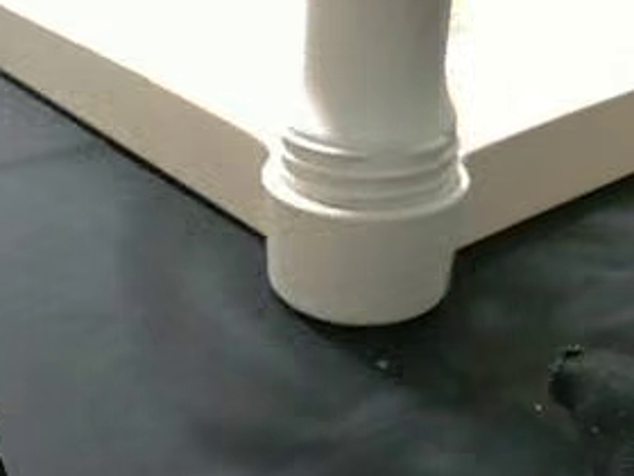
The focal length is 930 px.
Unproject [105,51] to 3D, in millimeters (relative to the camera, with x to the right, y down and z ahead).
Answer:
(-82, -72, 352)

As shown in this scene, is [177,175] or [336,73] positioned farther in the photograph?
[177,175]

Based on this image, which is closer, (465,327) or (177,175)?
(465,327)

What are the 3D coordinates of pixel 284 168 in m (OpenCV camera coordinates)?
(-0.010, -0.019, 0.255)

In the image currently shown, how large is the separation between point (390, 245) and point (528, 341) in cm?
4.8

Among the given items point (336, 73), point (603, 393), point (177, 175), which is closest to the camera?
point (603, 393)

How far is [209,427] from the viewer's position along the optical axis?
22.2 centimetres

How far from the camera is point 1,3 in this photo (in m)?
0.417

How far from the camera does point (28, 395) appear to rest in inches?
9.03

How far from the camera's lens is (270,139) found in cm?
28.6

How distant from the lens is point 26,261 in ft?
0.951

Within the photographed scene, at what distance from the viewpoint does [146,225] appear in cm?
31.4

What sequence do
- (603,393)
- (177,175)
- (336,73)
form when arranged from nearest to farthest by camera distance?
(603,393) < (336,73) < (177,175)

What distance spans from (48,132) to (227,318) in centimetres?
16.4

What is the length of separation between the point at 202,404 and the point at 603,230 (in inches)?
6.20

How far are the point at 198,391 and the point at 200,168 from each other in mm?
108

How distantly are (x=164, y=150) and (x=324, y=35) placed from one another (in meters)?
0.123

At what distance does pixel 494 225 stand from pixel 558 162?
3.2cm

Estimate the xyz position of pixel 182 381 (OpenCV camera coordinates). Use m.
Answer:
(-0.036, 0.038, 0.237)

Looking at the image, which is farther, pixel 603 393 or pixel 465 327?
pixel 465 327

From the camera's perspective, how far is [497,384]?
242 mm

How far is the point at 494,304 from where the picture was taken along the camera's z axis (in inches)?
10.75

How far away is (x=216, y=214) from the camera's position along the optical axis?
1.054 ft
